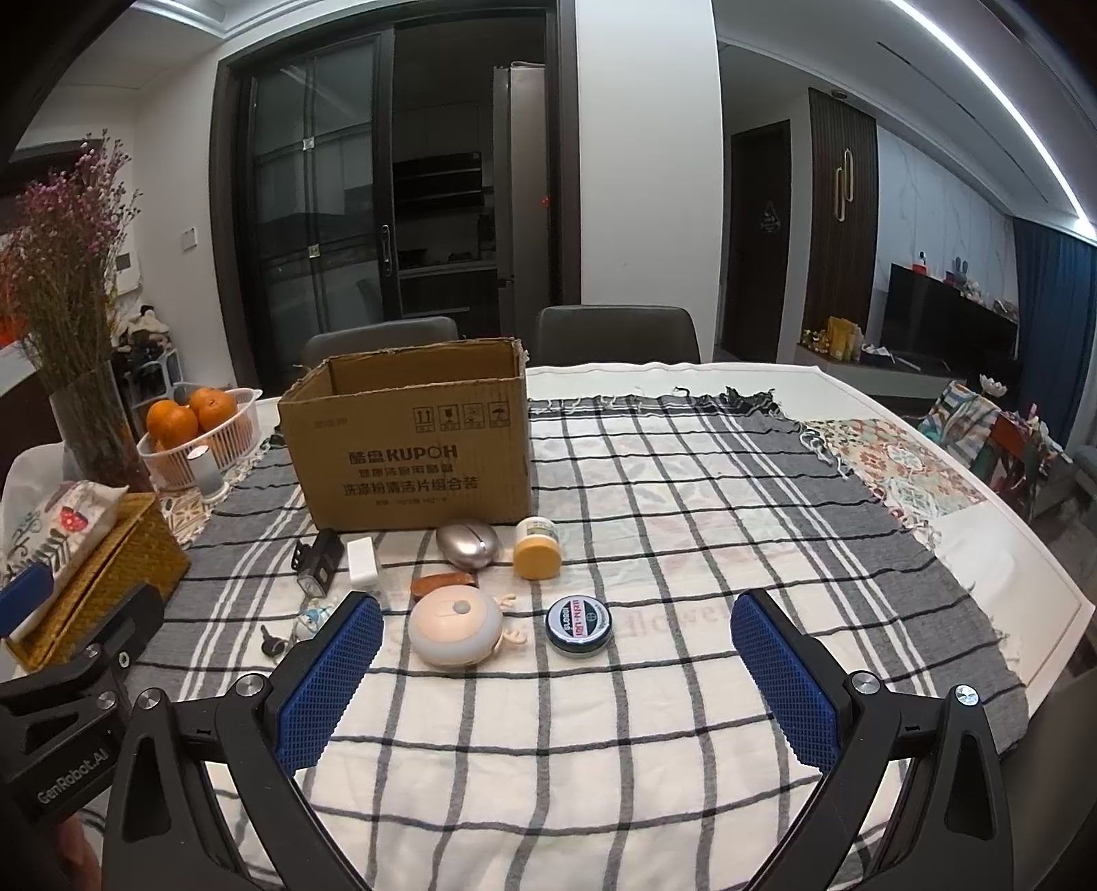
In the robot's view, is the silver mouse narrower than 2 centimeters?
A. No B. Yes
A
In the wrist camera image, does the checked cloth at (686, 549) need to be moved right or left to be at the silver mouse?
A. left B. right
A
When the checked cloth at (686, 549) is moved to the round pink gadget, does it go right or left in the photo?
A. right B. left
B
